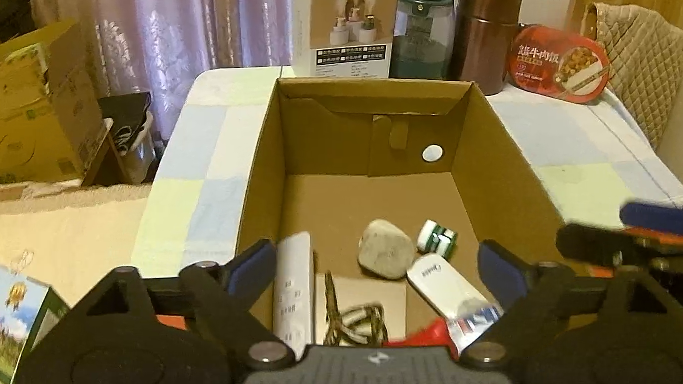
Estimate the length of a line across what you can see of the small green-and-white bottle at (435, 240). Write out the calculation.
Real size ~ 3.9 cm
Endpoints: (418, 233), (454, 249)
Size in pixels = sqrt((454 - 418)**2 + (249 - 233)**2) = 39 px
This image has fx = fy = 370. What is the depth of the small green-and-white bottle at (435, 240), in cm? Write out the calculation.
Distance = focal length * real size / size in pixels = 370 * 3.9 / 39 = 37.0 cm
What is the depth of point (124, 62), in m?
1.310
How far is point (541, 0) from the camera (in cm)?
79.3
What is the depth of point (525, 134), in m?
0.559
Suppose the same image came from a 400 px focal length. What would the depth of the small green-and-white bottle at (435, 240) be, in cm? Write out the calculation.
Distance = focal length * real size / size in pixels = 400 * 3.9 / 39 = 40.0 cm
